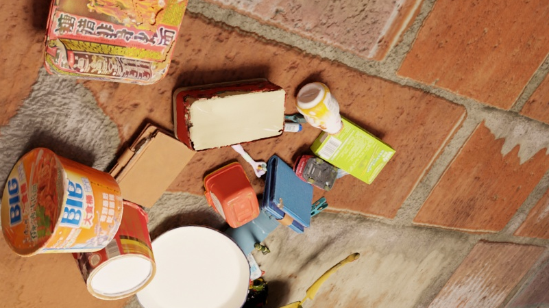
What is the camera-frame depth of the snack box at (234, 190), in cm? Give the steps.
Edges: (217, 168), (244, 224)
True size parallel to the image plane ≈ 10.8 cm
Size in the image = √((244 − 217)² + (224 − 168)²) = 62 px
Focal length ≈ 630 px
Distance from the camera = focal length × true size / size in the image = 630 × 10.8 / 62 = 109.7 cm
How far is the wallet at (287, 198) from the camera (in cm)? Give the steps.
Edges: (272, 155), (301, 232)
True size parallel to the image plane ≈ 15.1 cm
Size in the image = √((301 − 272)² + (232 − 155)²) = 82 px
Distance from the camera = focal length × true size / size in the image = 630 × 15.1 / 82 = 116.0 cm
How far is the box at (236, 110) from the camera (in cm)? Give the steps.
Edges: (173, 121), (284, 108)
True size parallel to the image plane ≈ 17.3 cm
Size in the image = √((284 − 173)² + (121 − 108)²) = 112 px
Distance from the camera = focal length × true size / size in the image = 630 × 17.3 / 112 = 97.3 cm
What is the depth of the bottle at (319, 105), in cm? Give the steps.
Edges: (304, 85), (336, 133)
True size parallel to the image plane ≈ 10.0 cm
Size in the image = √((336 − 304)² + (133 − 85)²) = 58 px
Distance from the camera = focal length × true size / size in the image = 630 × 10.0 / 58 = 108.6 cm
